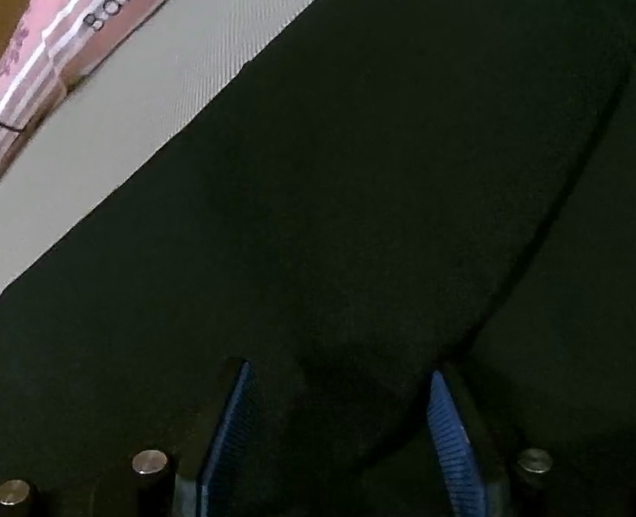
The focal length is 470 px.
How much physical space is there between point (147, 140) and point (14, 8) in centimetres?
50.7

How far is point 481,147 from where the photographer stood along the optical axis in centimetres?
13.0

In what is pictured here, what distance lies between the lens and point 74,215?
324 millimetres

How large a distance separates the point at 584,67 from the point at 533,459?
0.375 feet

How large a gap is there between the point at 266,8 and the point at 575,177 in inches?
8.92

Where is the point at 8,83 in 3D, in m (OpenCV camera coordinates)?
(-0.368, -0.203, 0.445)

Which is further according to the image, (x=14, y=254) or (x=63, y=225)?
(x=14, y=254)

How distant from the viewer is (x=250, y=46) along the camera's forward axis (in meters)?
0.258

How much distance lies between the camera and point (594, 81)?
0.118 metres

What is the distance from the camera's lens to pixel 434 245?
13.0 cm

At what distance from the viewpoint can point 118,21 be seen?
0.401m

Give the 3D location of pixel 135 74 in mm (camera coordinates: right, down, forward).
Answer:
(-156, -155, 361)

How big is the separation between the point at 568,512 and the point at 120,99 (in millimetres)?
400

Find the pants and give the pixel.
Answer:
(418, 113)

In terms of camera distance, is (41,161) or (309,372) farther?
(41,161)

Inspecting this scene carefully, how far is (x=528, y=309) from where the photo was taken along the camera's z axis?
0.114 m

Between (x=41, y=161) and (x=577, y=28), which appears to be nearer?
(x=577, y=28)

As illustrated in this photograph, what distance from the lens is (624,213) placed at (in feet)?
0.349
